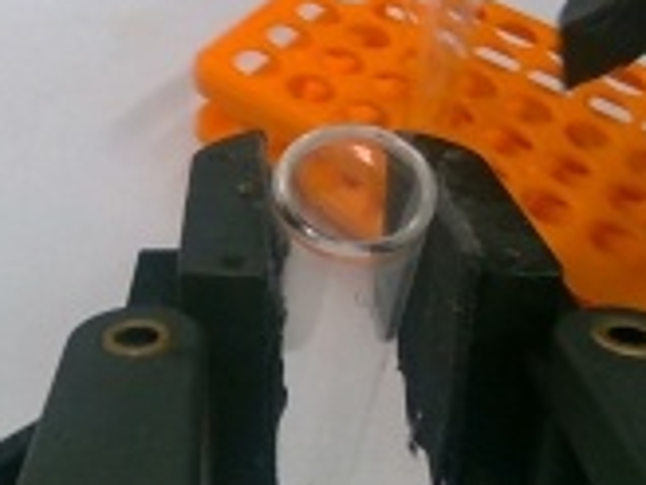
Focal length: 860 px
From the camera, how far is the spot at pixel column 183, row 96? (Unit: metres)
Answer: 0.362
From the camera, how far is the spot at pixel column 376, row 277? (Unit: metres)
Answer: 0.093
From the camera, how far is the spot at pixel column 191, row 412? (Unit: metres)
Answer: 0.064
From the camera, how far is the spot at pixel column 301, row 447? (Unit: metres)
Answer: 0.108
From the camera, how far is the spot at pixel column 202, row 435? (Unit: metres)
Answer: 0.064
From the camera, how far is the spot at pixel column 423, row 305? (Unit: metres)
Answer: 0.092
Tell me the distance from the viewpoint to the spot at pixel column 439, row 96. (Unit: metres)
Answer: 0.289
